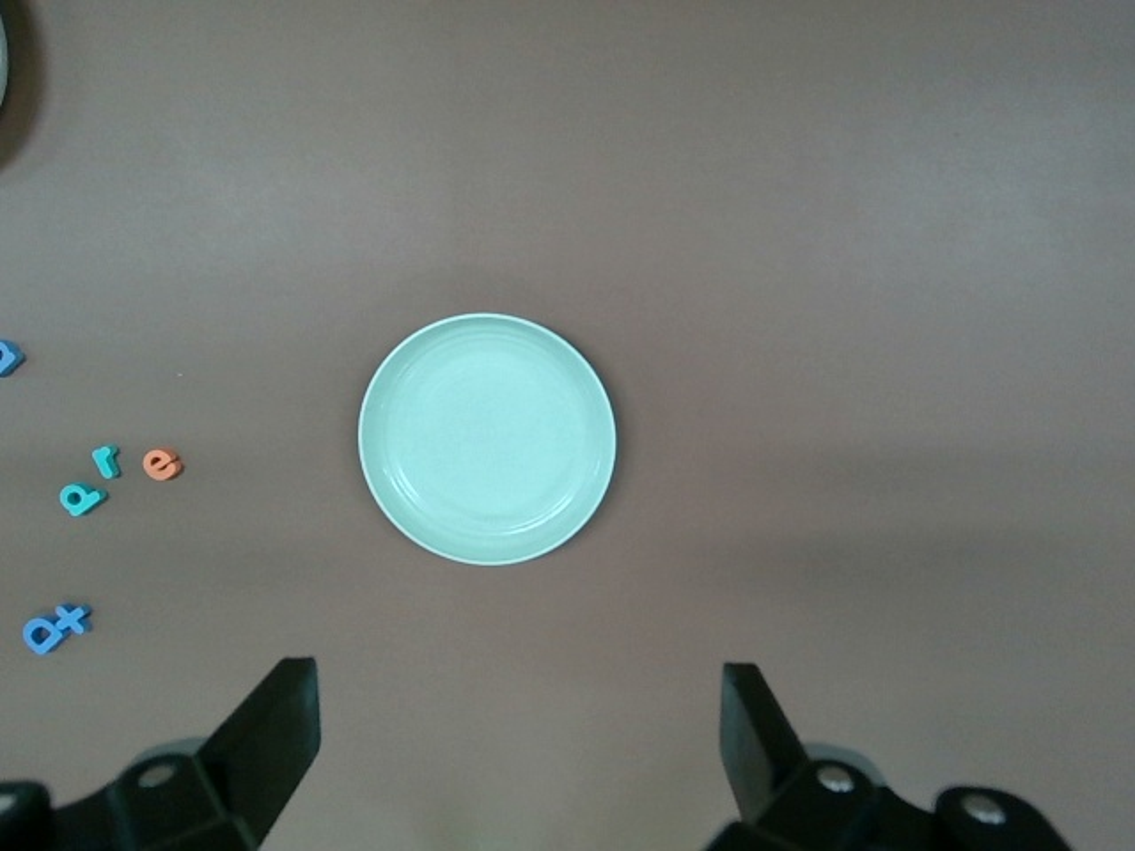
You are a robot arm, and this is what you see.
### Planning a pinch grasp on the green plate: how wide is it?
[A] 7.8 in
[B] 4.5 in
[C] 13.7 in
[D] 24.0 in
A

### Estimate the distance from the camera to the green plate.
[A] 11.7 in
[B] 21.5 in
B

